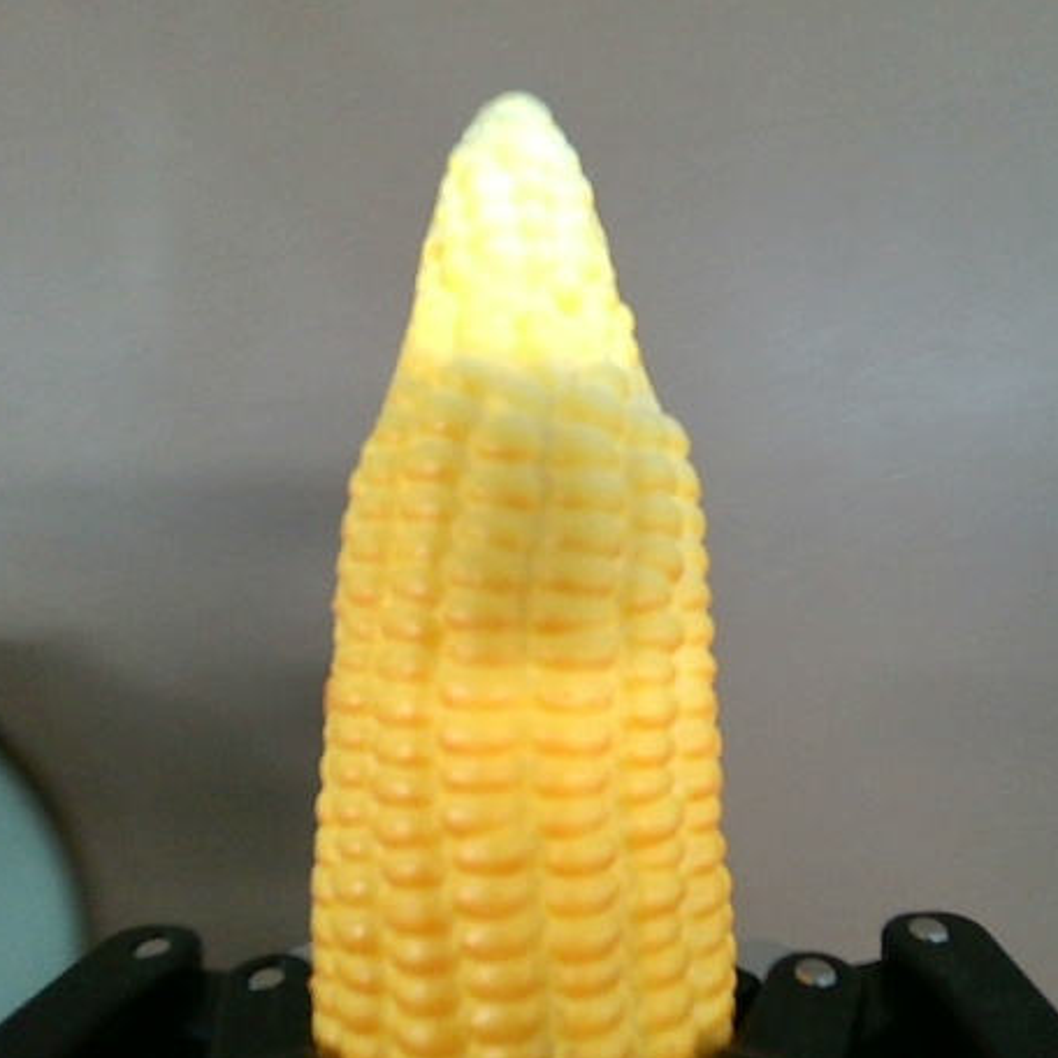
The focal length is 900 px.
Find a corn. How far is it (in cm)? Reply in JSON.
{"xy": [525, 945], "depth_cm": 8.6}
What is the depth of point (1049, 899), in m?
0.378
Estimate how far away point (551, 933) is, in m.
0.087
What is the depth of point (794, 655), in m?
0.366
